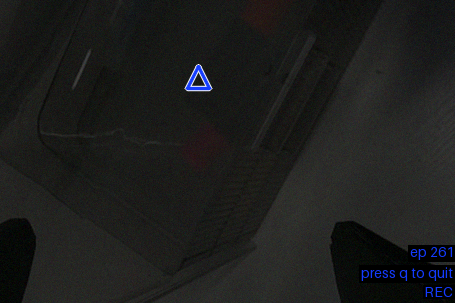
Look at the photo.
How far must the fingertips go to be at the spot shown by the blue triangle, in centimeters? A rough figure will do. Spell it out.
Twenty-four centimetres.
